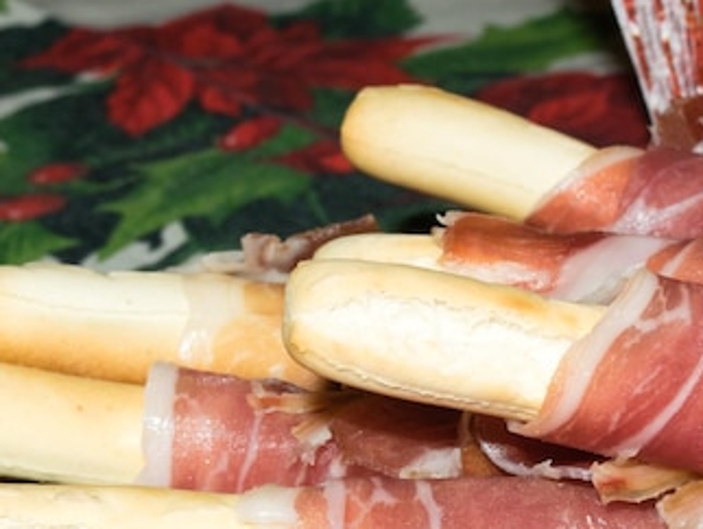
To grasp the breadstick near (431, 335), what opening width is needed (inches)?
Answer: About 0.7 in.
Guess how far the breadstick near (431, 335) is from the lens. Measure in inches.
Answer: About 13.9 in.
